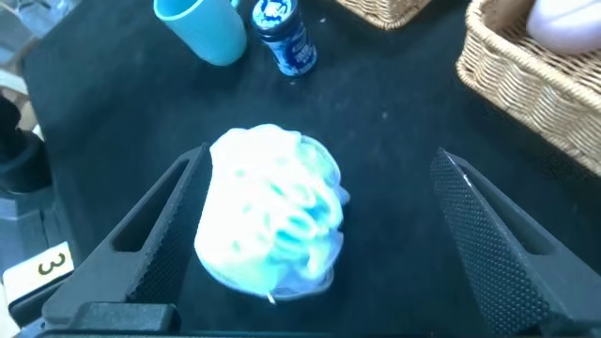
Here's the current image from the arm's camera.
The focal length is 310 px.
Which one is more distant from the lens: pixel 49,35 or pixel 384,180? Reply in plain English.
pixel 49,35

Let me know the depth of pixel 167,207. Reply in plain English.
Depth: 96 mm.

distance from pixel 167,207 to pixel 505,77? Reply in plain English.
Somewhere around 269 mm.

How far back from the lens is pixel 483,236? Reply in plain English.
Pixel 483,236 sits about 93 mm away.

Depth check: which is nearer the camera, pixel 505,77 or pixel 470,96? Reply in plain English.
Pixel 505,77, it seems.

